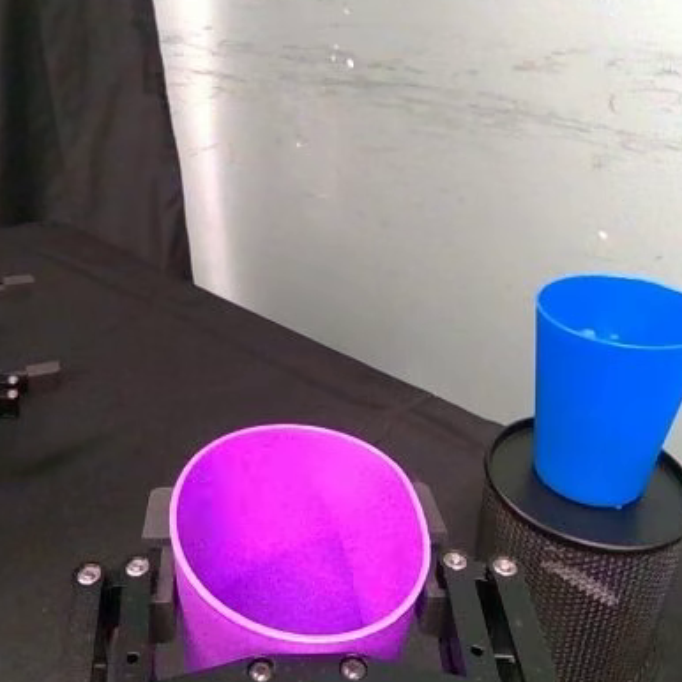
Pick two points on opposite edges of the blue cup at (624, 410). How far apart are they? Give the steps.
Real size ≈ 9.4 cm
Endpoints: (622, 505), (627, 278)
Size in pixels = √((627 - 622)² + (505 - 278)²) = 227 px
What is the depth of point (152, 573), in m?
0.139
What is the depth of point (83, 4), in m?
0.893
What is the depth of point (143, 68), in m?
0.953
